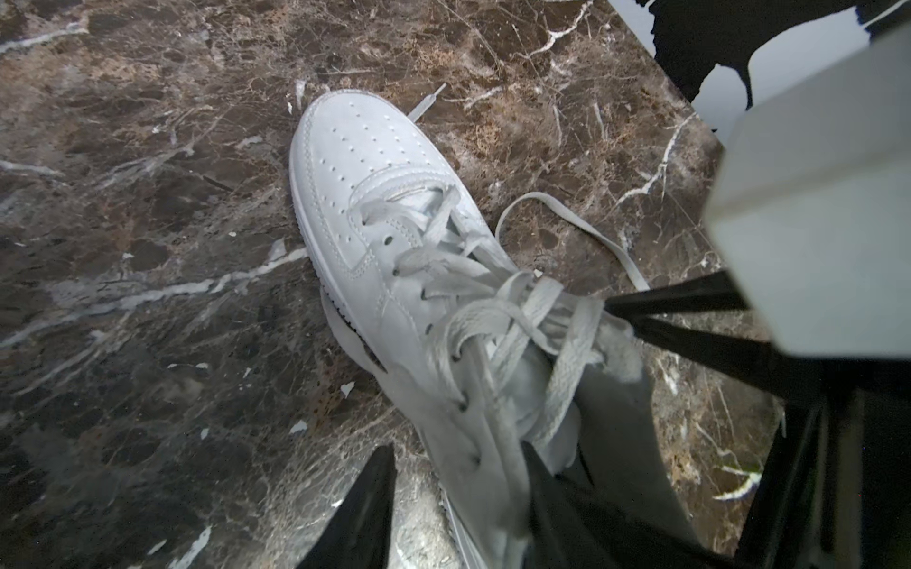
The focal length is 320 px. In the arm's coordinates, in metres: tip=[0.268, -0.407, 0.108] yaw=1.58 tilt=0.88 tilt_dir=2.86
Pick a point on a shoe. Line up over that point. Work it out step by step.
Shoe: pixel (364, 162)
Spot straight below the gripper: (393, 432)
Gap right in the image ≈ -0.031 m
Gap up in the image ≈ 0.125 m
Image right, in the arm's axes = (cos(yaw), sin(yaw)) = (cos(1.58), sin(1.58)) = (-0.009, 1.000)
Image up, in the arm's axes = (-sin(yaw), cos(yaw)) = (-1.000, -0.009)
Move = gap right · image right + gap up · image up = -0.031 · (-0.009, 1.000) + 0.125 · (-1.000, -0.009) = (-0.125, -0.032) m
Target = tip + move = (0.268, -0.407) + (-0.125, -0.032) = (0.143, -0.439) m
Length of the move = √((-0.125)² + (-0.032)²) = 0.129 m
Lined up already (within 0.02 m)? 0.129 ≥ 0.02, so no
